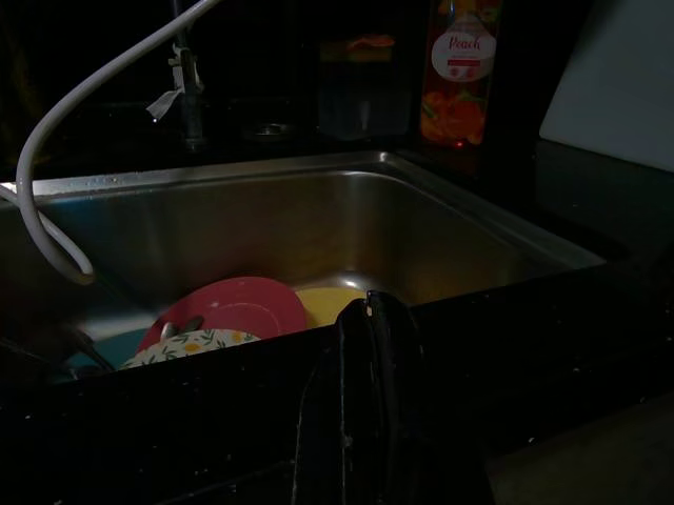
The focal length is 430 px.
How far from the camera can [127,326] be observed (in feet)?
1.856

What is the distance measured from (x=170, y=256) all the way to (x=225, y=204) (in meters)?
0.101

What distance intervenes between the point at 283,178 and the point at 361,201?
0.371 ft

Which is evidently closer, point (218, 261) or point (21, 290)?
point (21, 290)

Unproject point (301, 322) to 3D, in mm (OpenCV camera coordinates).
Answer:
(-43, 95, 517)

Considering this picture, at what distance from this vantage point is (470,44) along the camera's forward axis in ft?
1.744

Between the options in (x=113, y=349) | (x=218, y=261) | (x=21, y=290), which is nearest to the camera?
(x=21, y=290)

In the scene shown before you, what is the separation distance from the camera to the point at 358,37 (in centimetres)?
57.5

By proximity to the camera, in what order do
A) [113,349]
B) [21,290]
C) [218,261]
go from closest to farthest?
[21,290] → [113,349] → [218,261]

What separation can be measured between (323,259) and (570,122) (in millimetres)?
402

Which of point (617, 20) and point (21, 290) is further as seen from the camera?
point (617, 20)

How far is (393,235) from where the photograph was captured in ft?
1.918

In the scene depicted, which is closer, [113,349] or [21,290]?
[21,290]

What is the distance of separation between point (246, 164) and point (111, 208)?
0.176 meters

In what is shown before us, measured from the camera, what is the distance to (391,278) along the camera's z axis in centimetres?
60.5

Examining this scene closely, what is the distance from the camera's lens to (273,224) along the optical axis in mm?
597

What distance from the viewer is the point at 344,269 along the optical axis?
64.3 cm

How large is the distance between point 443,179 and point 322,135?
21.8 centimetres

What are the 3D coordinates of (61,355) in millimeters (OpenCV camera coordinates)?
(-329, 133, 506)

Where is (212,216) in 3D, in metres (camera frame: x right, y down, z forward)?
(-0.166, -0.037, 0.566)

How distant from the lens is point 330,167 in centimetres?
60.3

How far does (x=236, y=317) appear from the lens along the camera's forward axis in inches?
22.05

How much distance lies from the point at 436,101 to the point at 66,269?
18.52 inches
